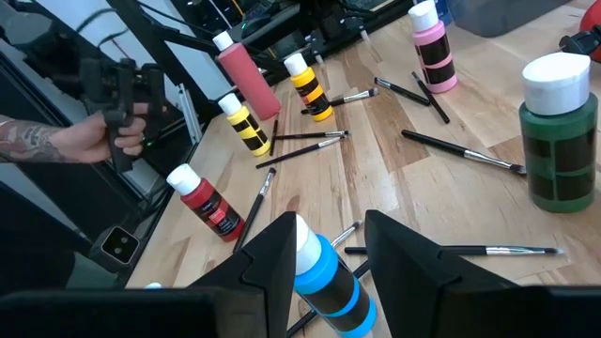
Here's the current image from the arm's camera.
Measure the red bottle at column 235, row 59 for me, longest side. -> 16.5 cm.
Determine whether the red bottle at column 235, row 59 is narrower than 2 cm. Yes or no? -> No.
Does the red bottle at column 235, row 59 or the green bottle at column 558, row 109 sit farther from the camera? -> The red bottle.
